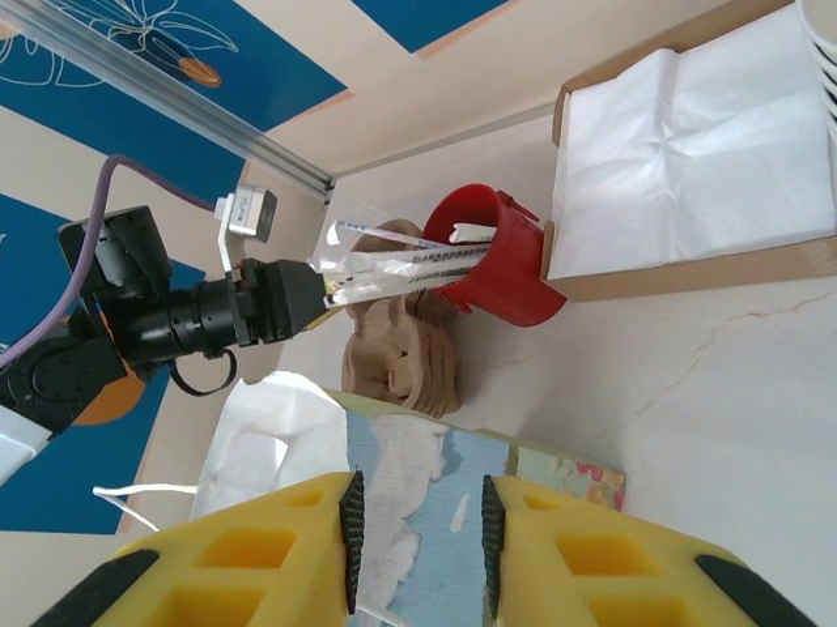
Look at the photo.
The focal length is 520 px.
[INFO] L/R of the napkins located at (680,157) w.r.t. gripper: right
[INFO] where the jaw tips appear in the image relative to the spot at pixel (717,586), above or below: above
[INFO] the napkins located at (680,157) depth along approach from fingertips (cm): 33
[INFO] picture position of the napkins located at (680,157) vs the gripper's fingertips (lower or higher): higher
